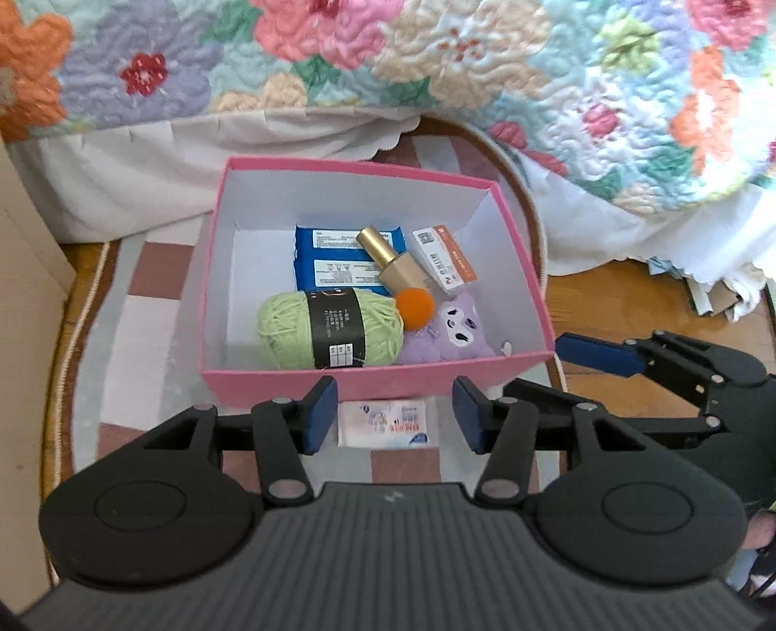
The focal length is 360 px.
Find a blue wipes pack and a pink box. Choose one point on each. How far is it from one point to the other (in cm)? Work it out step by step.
Blue wipes pack: pixel (330, 260), depth: about 37.5 cm
Pink box: pixel (374, 381), depth: about 25.9 cm
Gap in the image plane: about 11.2 cm
Depth gap = 37.5 - 25.9 = 11.6 cm
Distance = sqrt(gap in the image plane^2 + depth gap^2) = sqrt(11.2^2 + 11.6^2) = 16.1 cm
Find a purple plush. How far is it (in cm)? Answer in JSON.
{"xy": [454, 335], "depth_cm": 34.6}
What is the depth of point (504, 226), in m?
0.364
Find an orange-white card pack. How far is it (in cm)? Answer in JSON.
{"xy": [449, 260], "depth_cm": 39.9}
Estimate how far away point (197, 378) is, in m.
0.293
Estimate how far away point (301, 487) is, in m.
0.061
